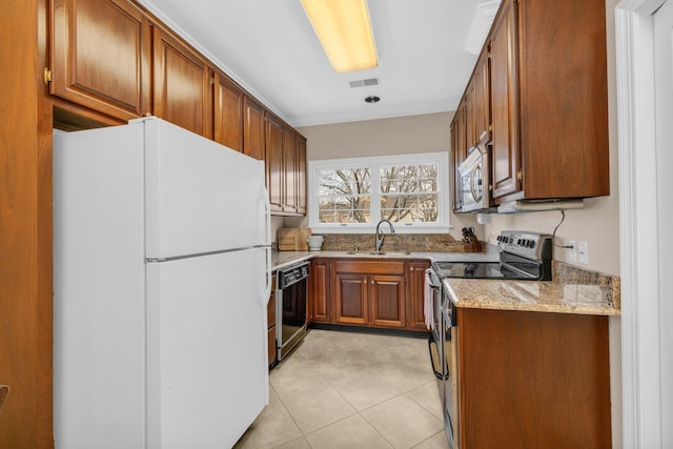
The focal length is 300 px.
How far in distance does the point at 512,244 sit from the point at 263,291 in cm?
176

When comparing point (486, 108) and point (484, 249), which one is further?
point (484, 249)

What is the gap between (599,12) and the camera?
1331 mm

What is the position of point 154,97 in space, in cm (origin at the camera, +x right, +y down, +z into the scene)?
(-106, -74, 176)

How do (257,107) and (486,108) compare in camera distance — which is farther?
(257,107)

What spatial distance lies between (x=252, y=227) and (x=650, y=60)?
6.34ft

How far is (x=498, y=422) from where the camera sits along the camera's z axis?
4.35ft

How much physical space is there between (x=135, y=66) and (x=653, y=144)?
2.43 metres

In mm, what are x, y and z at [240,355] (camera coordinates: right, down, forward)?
(-524, 716, 1642)

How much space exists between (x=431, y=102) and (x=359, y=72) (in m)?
1.22

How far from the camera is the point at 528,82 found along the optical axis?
1410 millimetres

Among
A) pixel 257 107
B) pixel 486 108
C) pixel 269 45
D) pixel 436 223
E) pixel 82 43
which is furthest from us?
pixel 436 223

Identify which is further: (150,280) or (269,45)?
(269,45)

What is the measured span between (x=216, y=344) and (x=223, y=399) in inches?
11.6

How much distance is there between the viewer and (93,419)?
4.04 feet

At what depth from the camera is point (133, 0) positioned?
1624mm

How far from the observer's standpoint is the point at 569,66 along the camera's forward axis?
4.48ft

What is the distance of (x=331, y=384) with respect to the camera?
233 centimetres

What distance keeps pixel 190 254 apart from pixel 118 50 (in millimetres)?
1152

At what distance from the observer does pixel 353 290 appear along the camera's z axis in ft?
11.1

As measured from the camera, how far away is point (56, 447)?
4.19ft

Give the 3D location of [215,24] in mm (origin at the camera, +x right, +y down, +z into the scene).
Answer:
(-871, -1433, 2162)

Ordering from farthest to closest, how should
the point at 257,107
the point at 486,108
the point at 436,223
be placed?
the point at 436,223 → the point at 257,107 → the point at 486,108
